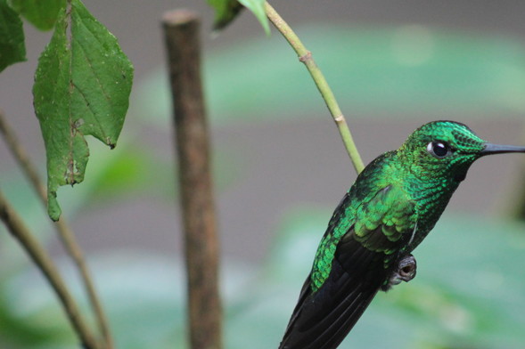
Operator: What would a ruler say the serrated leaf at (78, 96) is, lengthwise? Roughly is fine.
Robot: around 5 centimetres
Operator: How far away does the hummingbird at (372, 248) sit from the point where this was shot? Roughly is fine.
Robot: around 31 centimetres
